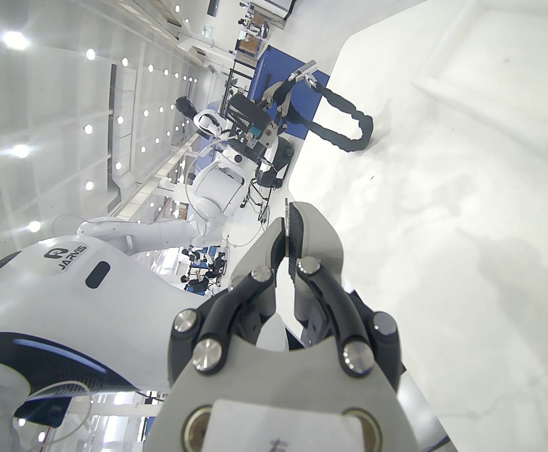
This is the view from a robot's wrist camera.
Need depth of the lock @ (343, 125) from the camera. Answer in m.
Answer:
0.602 meters
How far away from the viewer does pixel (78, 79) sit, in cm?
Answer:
318.2 centimeters
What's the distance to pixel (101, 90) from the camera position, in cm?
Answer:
374.5 centimeters
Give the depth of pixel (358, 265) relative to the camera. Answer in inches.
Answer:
16.1 inches
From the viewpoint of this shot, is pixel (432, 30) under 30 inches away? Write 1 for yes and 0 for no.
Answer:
1
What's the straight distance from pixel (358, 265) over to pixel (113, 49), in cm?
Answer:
587.3 centimeters
